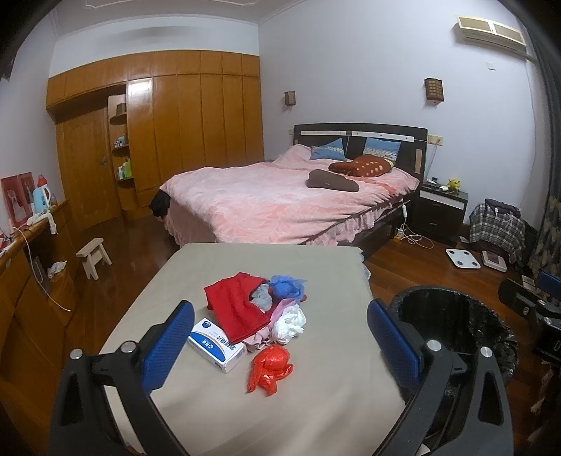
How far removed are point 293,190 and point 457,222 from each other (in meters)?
1.465

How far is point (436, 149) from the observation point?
157.7cm

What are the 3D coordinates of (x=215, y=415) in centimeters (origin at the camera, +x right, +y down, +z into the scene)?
(-9.1, 24.9, 21.7)

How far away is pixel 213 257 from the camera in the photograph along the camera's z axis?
0.613 metres

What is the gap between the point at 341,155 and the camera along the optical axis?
7.316 ft

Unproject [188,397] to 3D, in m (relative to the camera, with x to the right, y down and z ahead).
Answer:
(-0.139, 0.241, 0.239)

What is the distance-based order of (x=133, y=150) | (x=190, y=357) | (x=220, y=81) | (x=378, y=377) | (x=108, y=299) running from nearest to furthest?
(x=378, y=377) < (x=190, y=357) < (x=108, y=299) < (x=133, y=150) < (x=220, y=81)

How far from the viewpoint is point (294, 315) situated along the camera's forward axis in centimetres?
35.1

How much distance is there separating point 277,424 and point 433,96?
2.475 metres

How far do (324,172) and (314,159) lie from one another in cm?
109.9

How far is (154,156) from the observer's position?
2.472 m

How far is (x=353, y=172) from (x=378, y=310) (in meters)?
1.710

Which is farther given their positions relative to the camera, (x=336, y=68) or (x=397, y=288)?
(x=336, y=68)

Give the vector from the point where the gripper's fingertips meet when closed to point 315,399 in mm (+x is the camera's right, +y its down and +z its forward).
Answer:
(51, 194, 113)

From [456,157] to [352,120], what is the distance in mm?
1292

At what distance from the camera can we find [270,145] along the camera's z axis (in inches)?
135.49

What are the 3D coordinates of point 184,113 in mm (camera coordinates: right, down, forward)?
(-1389, -1827, 2511)

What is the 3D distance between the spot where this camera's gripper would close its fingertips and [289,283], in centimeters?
26.9

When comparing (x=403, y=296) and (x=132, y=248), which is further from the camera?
(x=132, y=248)

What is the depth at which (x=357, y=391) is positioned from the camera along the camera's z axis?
0.245m

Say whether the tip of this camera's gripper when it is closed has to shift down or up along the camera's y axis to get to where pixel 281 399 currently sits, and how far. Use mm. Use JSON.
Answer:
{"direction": "down", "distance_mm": 195}

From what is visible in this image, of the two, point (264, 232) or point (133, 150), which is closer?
point (264, 232)

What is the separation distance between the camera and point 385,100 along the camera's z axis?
1.783m

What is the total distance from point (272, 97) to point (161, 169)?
6.930 ft

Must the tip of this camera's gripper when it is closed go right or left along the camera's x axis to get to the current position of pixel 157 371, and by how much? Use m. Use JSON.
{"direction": "left", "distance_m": 0.048}

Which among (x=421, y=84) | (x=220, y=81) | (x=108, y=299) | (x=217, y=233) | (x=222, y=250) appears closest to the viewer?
(x=222, y=250)

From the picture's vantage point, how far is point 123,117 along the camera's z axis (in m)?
2.039
